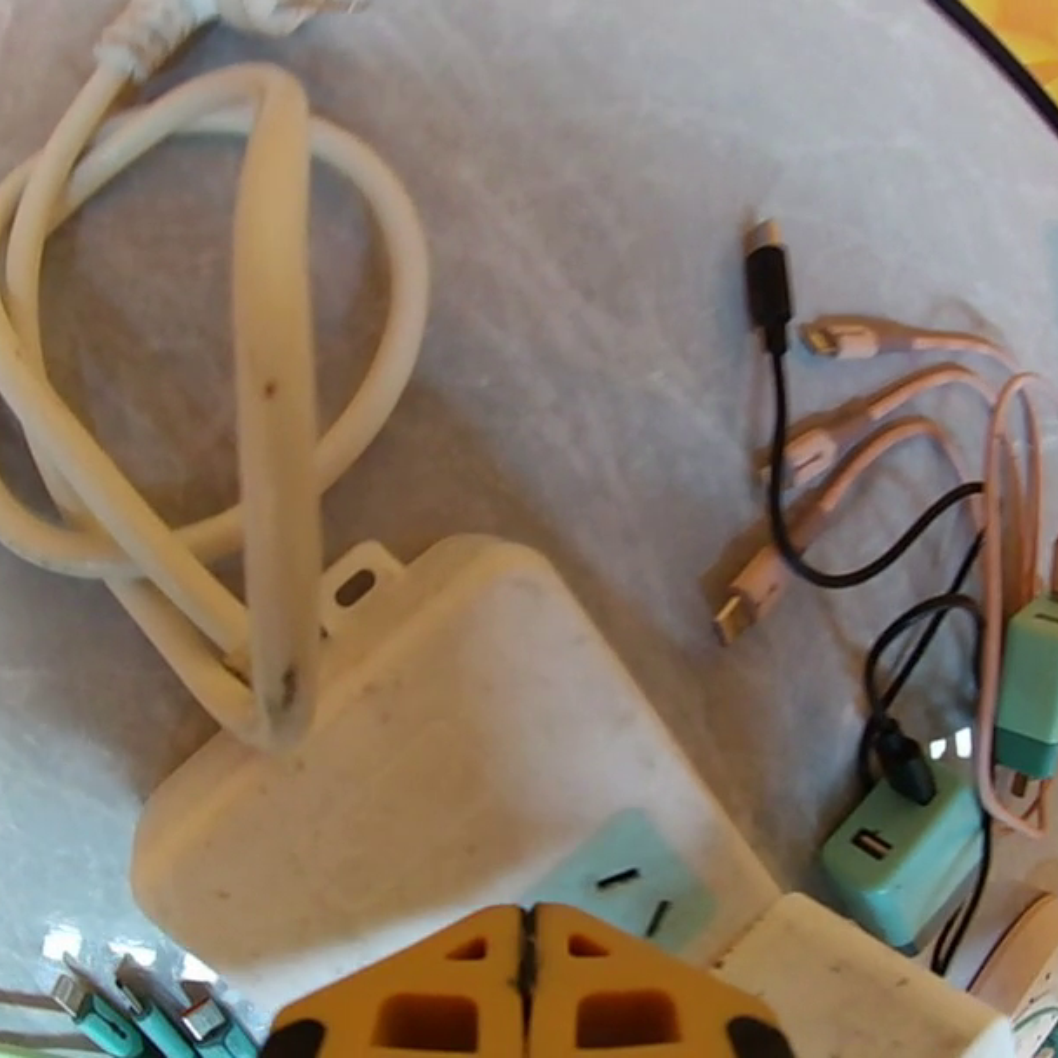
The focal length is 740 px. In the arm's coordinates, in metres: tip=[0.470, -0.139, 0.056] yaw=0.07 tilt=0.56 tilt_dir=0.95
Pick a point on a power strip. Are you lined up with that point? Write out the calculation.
Power strip: at (404, 749)
Going straight down, the gripper lands at: (501, 883)
Gap right in the picture ≈ -0.014 m
Gap up in the picture ≈ 0.023 m
Picture right, in the arm's axes = (cos(yaw), sin(yaw)) = (cos(0.07), sin(0.07)) = (0.998, 0.070)
Picture up, in the arm's axes = (-sin(yaw), cos(yaw)) = (-0.070, 0.998)
Move = gap right × picture right + gap up × picture up = -0.014 × (0.998, 0.070) + 0.023 × (-0.070, 0.998) = (-0.016, 0.022) m
Goal = tip + move = (0.470, -0.139) + (-0.016, 0.022) = (0.454, -0.117) m
Distance to move = √((-0.016)² + 0.022²) = 0.027 m
Lined up (within 0.02 m)? 0.027 ≥ 0.02, so no
